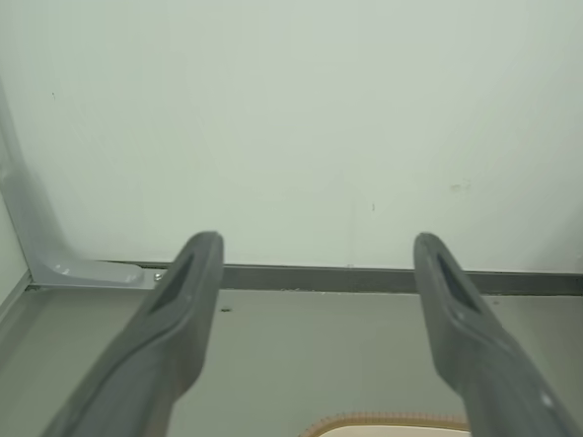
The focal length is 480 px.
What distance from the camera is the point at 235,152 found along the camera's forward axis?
0.653m

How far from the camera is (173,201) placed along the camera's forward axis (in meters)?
0.695

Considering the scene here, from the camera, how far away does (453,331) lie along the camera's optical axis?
9.0 cm

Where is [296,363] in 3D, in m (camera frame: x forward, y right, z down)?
(0.662, 0.008, 0.203)

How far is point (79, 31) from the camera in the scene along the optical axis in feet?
1.861

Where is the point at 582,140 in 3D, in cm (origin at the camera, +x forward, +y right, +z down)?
(63.1, 40.0, -10.8)

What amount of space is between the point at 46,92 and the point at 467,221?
0.604 m

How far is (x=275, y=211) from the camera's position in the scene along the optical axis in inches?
27.70

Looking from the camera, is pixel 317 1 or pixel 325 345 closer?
pixel 317 1

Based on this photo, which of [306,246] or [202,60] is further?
[306,246]

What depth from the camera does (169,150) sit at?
652 mm

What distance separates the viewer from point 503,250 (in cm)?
73.7

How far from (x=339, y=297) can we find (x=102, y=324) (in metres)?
0.365

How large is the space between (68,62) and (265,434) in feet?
1.677

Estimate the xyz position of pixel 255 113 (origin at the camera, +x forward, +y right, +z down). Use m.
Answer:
(0.622, -0.045, -0.136)

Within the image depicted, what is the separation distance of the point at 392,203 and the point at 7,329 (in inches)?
22.15

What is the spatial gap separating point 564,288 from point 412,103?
43.5 cm

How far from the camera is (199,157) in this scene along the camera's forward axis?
656mm

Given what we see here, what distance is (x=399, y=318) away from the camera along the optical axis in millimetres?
738

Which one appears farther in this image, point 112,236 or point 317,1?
point 112,236

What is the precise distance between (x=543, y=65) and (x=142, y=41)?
19.30 inches
